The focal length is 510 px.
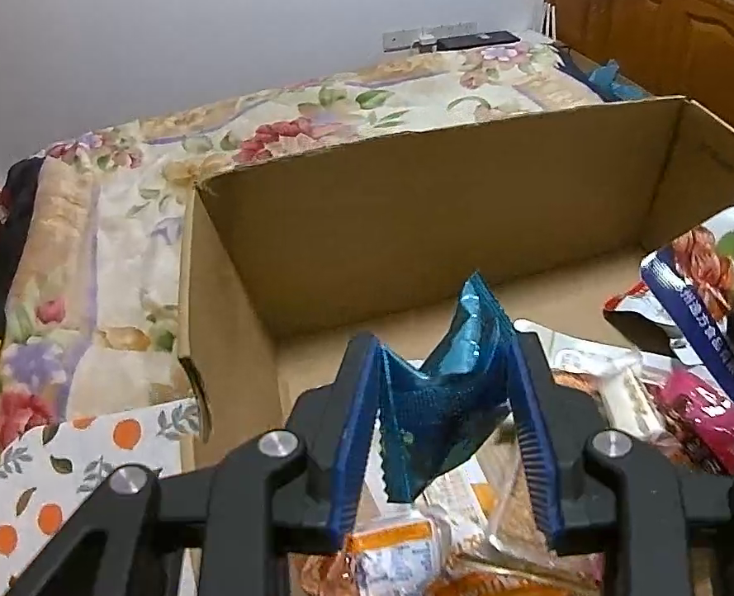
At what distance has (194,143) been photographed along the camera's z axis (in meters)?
1.056

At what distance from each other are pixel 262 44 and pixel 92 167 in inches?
42.26

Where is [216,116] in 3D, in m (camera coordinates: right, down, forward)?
(-0.372, -0.417, 1.126)

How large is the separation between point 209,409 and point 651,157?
29.8 centimetres

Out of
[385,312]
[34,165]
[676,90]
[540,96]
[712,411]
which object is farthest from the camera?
[676,90]

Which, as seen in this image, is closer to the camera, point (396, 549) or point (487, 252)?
point (396, 549)

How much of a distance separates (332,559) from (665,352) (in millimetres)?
227

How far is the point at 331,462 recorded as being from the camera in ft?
0.281

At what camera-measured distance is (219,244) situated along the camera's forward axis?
0.818ft

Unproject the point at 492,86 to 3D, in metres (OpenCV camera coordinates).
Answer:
(0.297, -0.510, 1.123)

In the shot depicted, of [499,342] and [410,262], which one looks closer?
[499,342]

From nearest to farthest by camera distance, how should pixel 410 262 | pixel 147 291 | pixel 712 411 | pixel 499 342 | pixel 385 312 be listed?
pixel 499 342 → pixel 712 411 → pixel 410 262 → pixel 385 312 → pixel 147 291

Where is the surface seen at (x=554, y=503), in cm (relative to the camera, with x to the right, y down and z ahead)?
(2.8, 3.4, 7.3)

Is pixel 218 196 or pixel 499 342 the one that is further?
pixel 218 196

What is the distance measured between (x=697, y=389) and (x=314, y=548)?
218mm

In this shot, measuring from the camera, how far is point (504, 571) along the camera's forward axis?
0.182 meters

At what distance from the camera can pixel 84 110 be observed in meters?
1.695

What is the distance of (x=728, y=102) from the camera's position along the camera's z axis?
1.154 meters

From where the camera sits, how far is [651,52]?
1395 mm

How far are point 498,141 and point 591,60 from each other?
6.194ft

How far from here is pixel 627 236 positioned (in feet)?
1.093

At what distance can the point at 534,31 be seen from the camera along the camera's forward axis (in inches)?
77.03

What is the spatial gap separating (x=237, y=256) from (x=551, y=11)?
2171 millimetres
